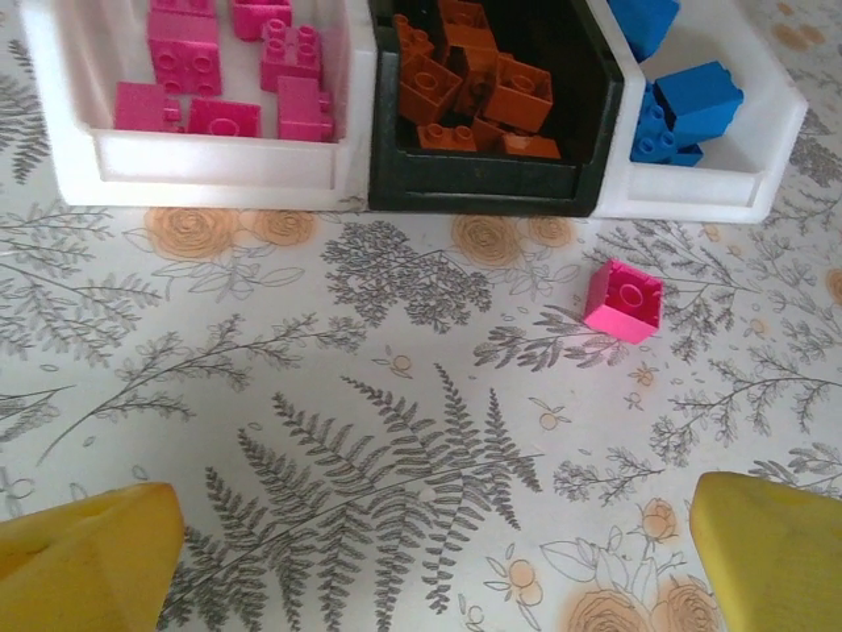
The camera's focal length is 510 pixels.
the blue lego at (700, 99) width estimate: 4 cm
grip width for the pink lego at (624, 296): 4 cm
